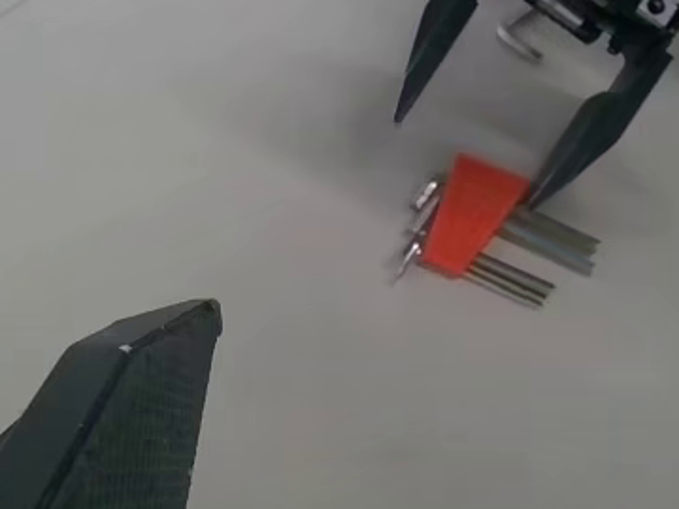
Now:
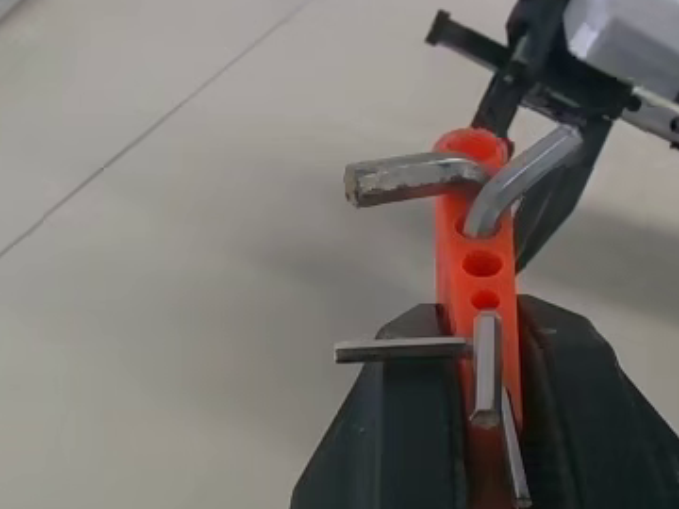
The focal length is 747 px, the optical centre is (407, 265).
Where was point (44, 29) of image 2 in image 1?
out of view
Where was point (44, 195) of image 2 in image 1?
out of view
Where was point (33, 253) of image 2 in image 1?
out of view
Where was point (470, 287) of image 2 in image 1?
moved
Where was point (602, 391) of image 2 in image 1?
on the gripper
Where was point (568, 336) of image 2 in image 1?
on the gripper
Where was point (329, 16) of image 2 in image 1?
out of view
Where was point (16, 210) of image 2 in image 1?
out of view
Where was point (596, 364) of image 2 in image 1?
on the gripper
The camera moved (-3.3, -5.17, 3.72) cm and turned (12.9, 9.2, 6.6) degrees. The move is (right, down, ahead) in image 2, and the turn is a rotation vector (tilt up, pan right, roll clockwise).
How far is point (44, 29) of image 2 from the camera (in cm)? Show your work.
Match in image 1: out of view, so can't triangulate
Depth ≈ 47.2 cm
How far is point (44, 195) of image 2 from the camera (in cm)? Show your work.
Match in image 1: out of view, so can't triangulate
Depth ≈ 35.2 cm
